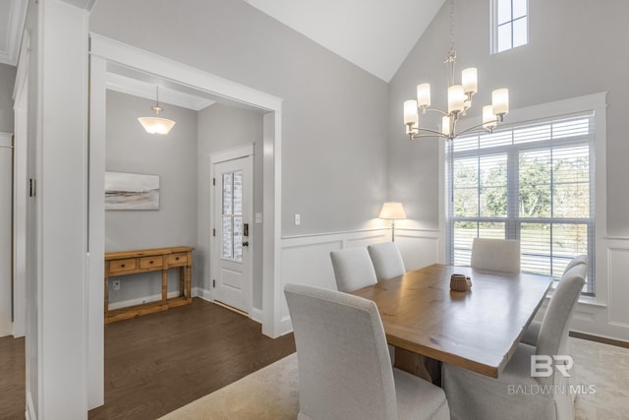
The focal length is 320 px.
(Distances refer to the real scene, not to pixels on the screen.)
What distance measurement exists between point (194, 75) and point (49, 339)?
2034 mm

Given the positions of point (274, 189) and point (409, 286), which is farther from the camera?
point (274, 189)

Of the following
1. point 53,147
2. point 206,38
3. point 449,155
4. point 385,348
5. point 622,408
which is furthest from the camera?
point 449,155

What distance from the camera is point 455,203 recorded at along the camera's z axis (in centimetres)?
429

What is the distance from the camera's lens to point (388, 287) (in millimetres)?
2326

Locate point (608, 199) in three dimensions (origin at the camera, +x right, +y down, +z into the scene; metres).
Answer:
(2.96, -0.11, 3.22)

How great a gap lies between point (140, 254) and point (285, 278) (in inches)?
76.8

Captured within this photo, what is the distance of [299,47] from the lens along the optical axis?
347 cm

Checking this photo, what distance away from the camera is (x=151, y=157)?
14.5 ft

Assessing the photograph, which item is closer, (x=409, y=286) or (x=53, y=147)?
(x=53, y=147)

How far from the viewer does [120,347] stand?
3.00 meters

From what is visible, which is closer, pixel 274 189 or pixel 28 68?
pixel 28 68

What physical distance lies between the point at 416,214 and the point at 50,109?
408 cm

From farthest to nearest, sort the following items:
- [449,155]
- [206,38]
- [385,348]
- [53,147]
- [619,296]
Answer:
[449,155], [619,296], [206,38], [53,147], [385,348]

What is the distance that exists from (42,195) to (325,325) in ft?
5.05

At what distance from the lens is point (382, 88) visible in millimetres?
4699

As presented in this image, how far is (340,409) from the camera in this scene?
1.33 m

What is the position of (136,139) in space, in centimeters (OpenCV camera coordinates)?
(-238, -94, 427)

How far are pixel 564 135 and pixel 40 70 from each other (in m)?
4.52

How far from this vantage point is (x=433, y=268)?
307 cm

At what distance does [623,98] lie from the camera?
10.3 feet

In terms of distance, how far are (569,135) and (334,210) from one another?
8.82ft

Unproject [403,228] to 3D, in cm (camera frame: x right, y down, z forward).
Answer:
(130, 27, 468)
